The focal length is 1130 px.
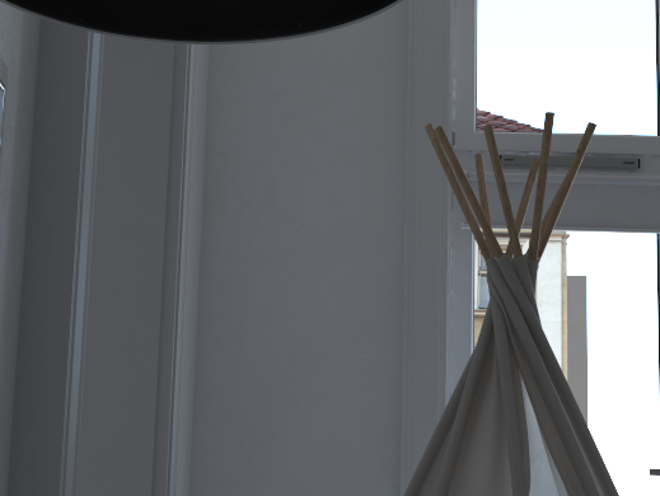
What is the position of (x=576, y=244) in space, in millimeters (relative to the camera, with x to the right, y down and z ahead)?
(646, -6, 2990)

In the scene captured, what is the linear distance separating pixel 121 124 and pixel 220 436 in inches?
38.1

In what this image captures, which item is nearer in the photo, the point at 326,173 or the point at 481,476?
the point at 481,476

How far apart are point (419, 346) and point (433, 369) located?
2.6 inches

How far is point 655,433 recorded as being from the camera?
2.88 m

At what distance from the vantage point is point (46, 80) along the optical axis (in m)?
1.16

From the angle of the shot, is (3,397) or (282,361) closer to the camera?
(3,397)

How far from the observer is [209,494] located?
8.81 ft

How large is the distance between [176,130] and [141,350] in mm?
405

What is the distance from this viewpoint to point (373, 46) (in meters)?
2.97

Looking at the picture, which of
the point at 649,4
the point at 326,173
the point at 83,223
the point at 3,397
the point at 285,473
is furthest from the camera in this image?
the point at 649,4

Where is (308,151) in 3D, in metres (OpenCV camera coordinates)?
(-0.06, -0.24, 2.90)

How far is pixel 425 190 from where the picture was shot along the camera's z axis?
2.84 metres

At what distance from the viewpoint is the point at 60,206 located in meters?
1.13

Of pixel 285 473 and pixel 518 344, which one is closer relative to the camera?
pixel 518 344

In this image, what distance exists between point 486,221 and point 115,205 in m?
0.69

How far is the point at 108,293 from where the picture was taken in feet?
6.45

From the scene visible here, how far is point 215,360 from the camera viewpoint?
2.76 m

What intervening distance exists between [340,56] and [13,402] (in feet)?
6.60

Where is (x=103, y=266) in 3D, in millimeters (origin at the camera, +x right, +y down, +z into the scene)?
(-398, 33, 1978)

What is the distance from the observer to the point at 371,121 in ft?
9.58

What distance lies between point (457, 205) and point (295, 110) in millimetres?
491

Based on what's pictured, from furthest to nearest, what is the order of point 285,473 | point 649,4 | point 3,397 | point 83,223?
point 649,4
point 285,473
point 83,223
point 3,397
